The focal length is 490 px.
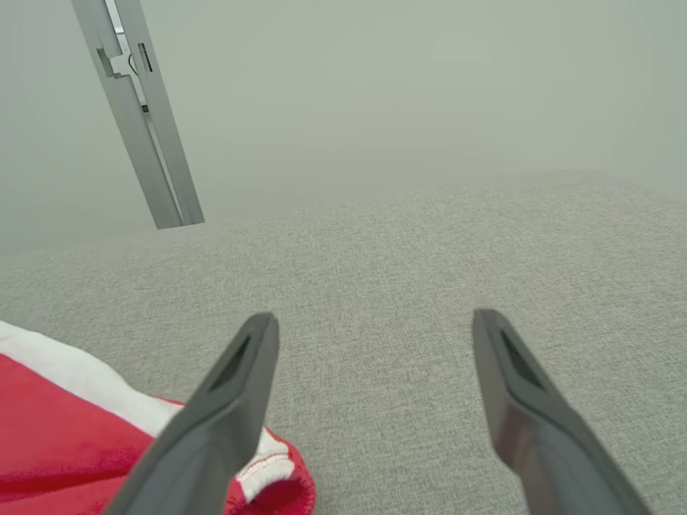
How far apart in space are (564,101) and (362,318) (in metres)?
0.620

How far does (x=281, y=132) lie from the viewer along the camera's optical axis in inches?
28.41

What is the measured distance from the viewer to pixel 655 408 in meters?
0.218

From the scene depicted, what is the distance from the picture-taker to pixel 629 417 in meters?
0.215

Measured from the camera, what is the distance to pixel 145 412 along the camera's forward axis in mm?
226

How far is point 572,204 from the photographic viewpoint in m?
0.414

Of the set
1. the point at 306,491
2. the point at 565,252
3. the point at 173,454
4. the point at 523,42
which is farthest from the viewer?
the point at 523,42

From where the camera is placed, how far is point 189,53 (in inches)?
26.04

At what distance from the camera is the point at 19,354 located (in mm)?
272

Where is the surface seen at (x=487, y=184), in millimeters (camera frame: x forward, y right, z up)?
(485, 145, 72)

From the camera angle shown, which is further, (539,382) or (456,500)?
(456,500)

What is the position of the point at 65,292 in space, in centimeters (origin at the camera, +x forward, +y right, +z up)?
(35.8, -20.4, -2.6)

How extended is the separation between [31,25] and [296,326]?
1.956ft

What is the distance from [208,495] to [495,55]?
74.8cm

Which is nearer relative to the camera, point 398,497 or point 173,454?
point 173,454

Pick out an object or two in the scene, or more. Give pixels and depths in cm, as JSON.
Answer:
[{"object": "metal post", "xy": [126, 83], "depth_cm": 67.2}]

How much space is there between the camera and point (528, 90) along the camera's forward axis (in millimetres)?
729

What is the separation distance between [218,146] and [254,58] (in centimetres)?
13.4
